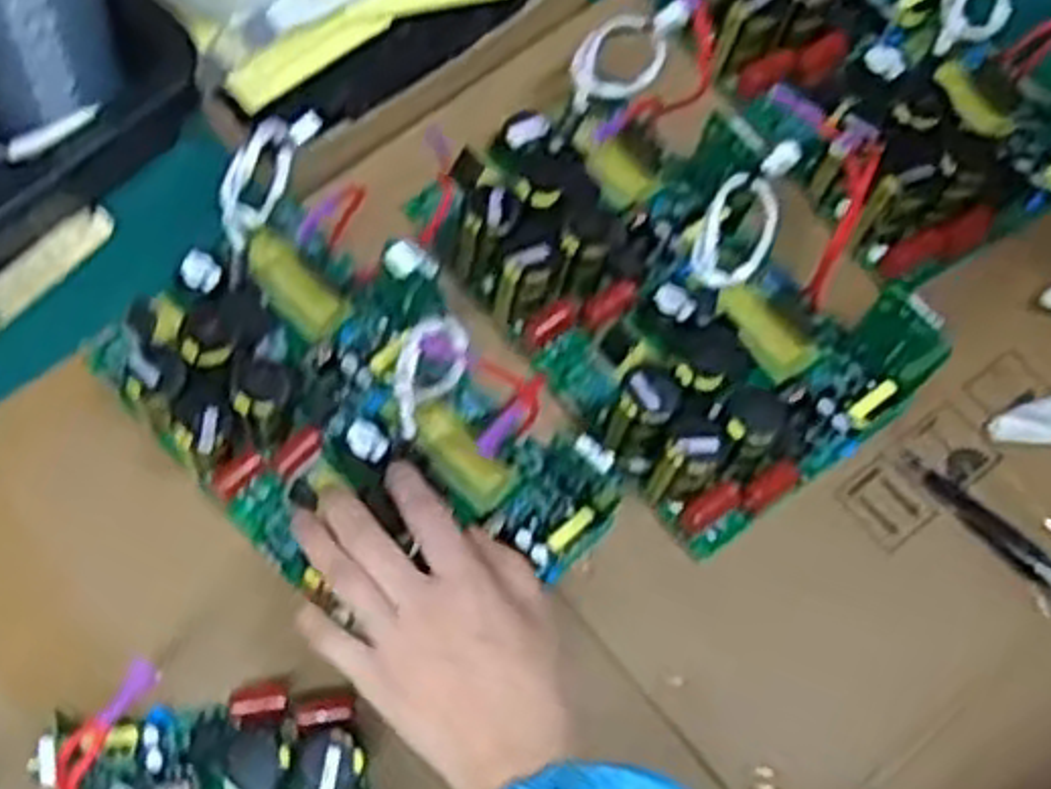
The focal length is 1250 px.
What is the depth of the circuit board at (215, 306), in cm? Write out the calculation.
Edges: (235, 154), (235, 500)
Real size ≈ 16.9 cm
Size in the image = 500 - 154 = 346 px
Depth = focal length * real size / size in the image = 1250 * 16.9 / 346 = 61.1 cm
